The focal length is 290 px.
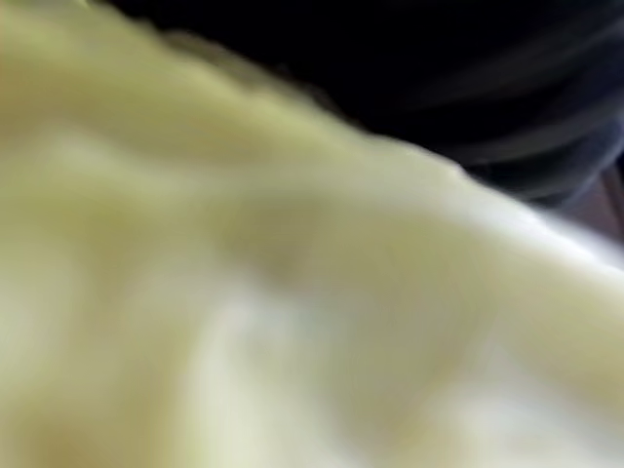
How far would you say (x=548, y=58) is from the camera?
120mm

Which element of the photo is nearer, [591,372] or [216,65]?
[591,372]

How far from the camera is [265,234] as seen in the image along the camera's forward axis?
0.353 ft

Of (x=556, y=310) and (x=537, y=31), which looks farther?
(x=537, y=31)

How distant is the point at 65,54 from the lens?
0.11 meters

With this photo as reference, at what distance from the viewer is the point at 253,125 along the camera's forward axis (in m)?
0.11

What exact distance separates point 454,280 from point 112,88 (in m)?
0.13

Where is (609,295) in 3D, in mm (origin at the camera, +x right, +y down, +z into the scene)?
(64, 11, 65)

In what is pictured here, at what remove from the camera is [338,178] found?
0.354ft

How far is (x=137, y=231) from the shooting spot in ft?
0.33

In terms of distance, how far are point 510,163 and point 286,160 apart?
83 mm

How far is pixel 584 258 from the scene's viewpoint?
66mm

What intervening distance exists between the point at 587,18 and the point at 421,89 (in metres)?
0.10

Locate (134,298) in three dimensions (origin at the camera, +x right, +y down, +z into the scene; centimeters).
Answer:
(-5.8, 1.7, 9.3)

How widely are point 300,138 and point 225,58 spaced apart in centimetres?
4.5

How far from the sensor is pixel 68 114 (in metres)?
0.10

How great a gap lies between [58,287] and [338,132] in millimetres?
109

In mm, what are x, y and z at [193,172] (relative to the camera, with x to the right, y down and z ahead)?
(-47, -27, 109)

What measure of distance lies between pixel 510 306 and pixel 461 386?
20 millimetres

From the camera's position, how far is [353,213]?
0.197ft

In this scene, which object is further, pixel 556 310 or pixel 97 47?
pixel 97 47
